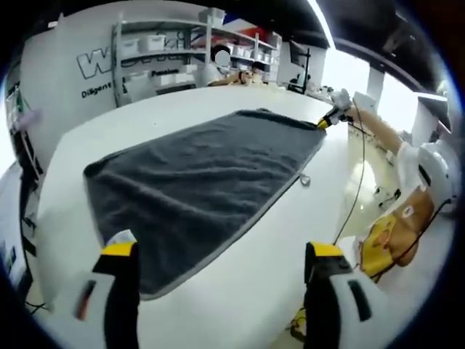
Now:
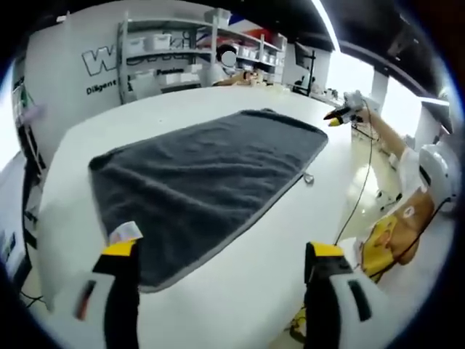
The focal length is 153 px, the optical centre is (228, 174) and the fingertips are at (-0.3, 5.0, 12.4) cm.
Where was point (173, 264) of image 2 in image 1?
[167, 272]
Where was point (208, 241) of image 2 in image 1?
[203, 248]
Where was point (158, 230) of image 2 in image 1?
[152, 236]
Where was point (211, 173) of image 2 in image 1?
[205, 177]
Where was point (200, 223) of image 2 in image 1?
[194, 230]
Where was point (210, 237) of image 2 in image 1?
[205, 244]
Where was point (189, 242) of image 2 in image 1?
[184, 248]
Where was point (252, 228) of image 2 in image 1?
[249, 232]
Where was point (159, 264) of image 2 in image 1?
[156, 271]
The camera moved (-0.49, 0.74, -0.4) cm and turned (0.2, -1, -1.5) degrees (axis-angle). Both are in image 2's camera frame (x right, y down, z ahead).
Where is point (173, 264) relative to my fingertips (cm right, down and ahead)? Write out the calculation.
In image 1: (167, 272)
Lens distortion: too large to triangulate
Depth ≈ 14.5 cm
Right of the camera ≈ -6.4 cm
Down from the camera ≈ 10.3 cm
From the fingertips = (right, down, depth) - fingertips = (-6.4, 10.3, 14.5) - (-0.3, 5.0, 12.4) = (-6.1, 5.3, 2.1) cm
Between the fingers? no
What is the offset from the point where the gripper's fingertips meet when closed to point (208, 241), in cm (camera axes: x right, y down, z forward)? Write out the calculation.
In image 1: (203, 248)
Lens distortion: small
Without the rotation = (203, 248) rotated by (-0.2, 1, 1.5) degrees = (204, 248)
Parallax in y = 248 - 241 = 7 px, too small to triangulate
Depth ≈ 17.4 cm
Right of the camera ≈ -2.5 cm
Down from the camera ≈ 8.3 cm
From the fingertips = (right, down, depth) - fingertips = (-2.5, 8.3, 17.4) - (-0.3, 5.0, 12.4) = (-2.2, 3.3, 5.0) cm
Between the fingers? no
